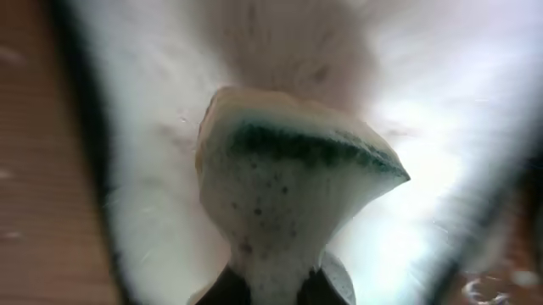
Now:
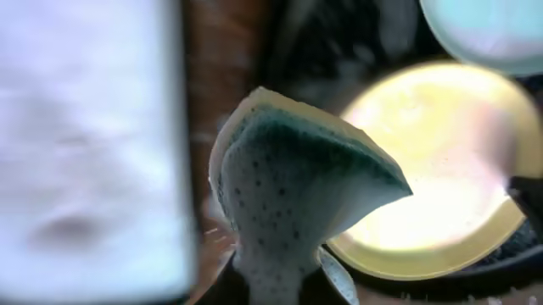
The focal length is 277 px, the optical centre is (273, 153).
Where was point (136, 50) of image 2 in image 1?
out of view
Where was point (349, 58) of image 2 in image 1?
out of view
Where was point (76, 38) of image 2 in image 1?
out of view
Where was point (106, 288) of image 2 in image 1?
out of view
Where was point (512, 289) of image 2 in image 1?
out of view
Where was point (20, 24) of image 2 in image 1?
out of view
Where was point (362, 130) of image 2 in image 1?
out of view
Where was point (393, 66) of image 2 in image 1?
out of view
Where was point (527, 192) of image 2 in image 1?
moved
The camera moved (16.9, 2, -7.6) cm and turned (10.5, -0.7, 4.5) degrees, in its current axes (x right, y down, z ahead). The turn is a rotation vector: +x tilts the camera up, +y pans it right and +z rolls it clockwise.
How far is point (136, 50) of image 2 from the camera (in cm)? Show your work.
Match in image 1: out of view, so can't triangulate
Depth by eye ≈ 17.2 cm
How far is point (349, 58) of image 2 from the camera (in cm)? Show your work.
Match in image 1: out of view, so can't triangulate
Depth by eye ≈ 20.6 cm
